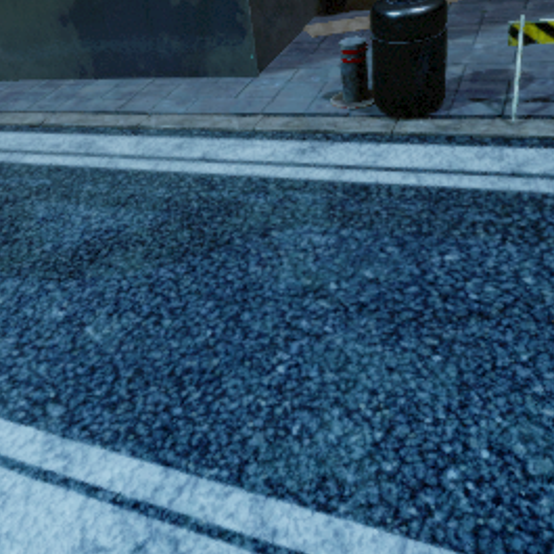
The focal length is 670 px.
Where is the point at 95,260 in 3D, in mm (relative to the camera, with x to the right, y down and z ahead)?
(-1316, -129, 4634)

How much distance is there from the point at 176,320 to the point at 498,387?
1769mm

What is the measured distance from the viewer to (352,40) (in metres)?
5.94

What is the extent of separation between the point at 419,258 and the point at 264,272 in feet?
3.11

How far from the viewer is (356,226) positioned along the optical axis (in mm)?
4619

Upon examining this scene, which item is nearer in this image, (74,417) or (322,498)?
(322,498)

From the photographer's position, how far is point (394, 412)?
10.8ft

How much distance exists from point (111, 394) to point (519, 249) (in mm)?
2539

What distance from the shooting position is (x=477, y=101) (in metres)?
5.90

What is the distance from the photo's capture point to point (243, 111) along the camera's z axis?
6.37 meters

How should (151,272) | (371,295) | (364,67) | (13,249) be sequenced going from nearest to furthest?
(371,295)
(151,272)
(13,249)
(364,67)

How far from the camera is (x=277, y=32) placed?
748 cm

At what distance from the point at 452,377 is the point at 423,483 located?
25.5 inches

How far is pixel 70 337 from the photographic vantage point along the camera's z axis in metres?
3.97

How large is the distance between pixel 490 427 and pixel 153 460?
153 cm

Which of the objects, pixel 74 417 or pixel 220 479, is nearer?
pixel 220 479

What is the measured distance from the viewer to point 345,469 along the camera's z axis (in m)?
3.07

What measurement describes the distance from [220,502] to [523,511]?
121 cm

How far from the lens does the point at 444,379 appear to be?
3.45 metres

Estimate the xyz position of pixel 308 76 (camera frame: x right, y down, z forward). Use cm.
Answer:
(29, -211, 692)

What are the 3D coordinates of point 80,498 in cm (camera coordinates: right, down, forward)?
(-92, 100, 304)

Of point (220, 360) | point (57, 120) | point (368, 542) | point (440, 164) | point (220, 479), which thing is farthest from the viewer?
point (57, 120)

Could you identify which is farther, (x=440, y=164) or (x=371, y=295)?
(x=440, y=164)
